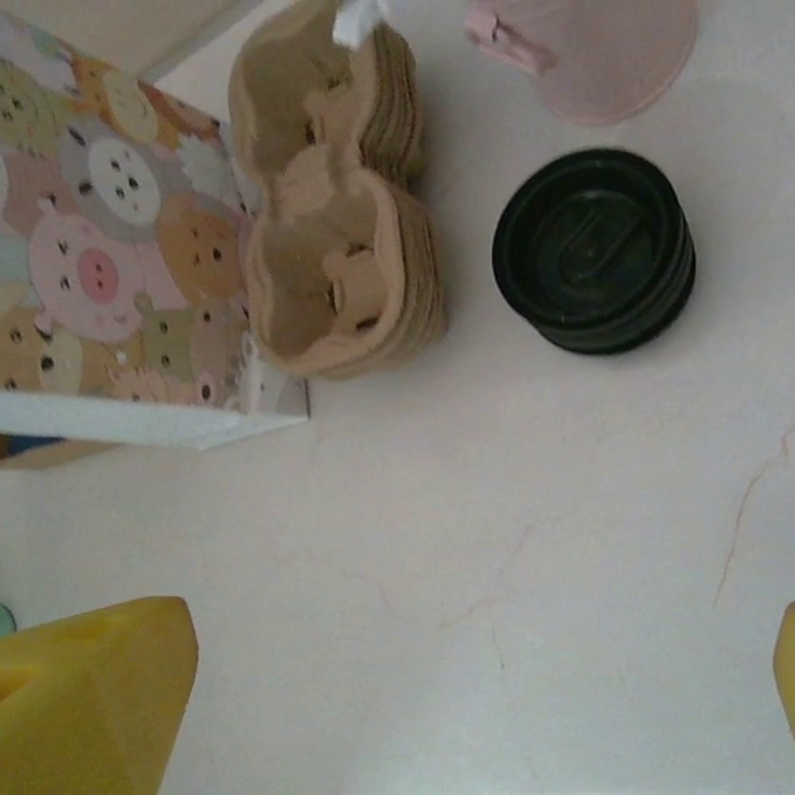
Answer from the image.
[request] Taking the black lid as the starting point, is the pink cup up or down in the frame?
[reply] Up
[request] Does the width of the black lid fall short of 14 cm? Write 1 for yes and 0 for no.
[reply] 1
[request] Holding the camera still, in which sideways direction must the black lid be moved to be centred in the image?
[reply] Left
